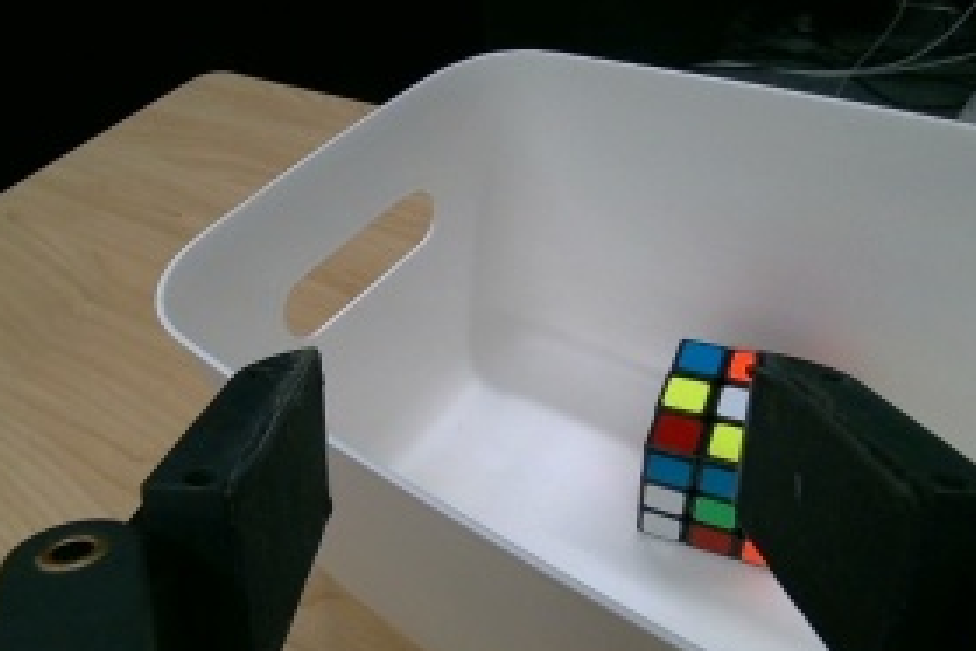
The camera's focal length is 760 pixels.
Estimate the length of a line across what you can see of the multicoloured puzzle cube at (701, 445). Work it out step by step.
True span: about 7.9 cm
Edge pixels: (701, 341), (701, 547)
Span in pixels = 547 - 341 = 206 px
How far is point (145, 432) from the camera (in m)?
0.392
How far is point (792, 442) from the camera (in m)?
0.090
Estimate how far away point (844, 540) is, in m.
0.080
